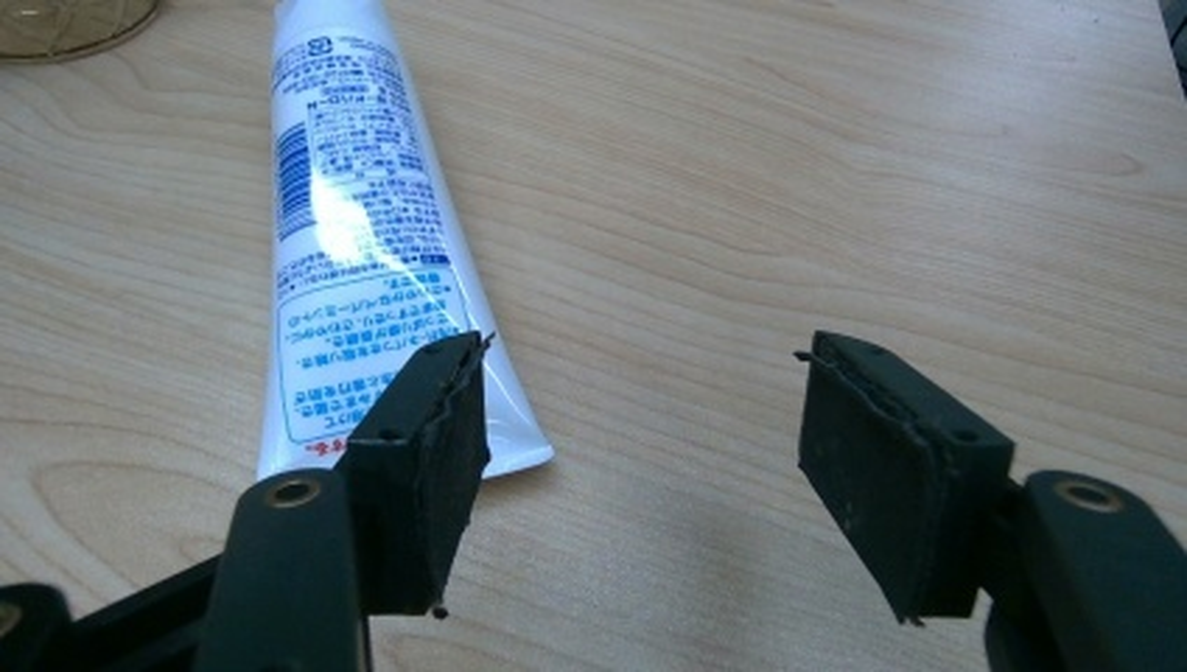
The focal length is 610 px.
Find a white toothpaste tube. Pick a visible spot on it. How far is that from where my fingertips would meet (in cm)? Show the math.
Where the fingertips would meet: at (640, 371), depth: about 11.2 cm
White toothpaste tube: at (376, 289), depth: about 13.5 cm
Forward = object depth - fingertip depth = 13.5 - 11.2 = 2.3 cm
Right of the fingertips: about -5.7 cm
Down from the fingertips: about -1.7 cm
Total distance = sqrt(forward^2 + right^2 + down^2) = sqrt(2.3^2 + (-5.7)^2 + (-1.7)^2) = 6.4 cm
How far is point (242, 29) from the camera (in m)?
0.23
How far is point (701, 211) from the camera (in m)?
0.19
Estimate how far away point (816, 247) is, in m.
0.18
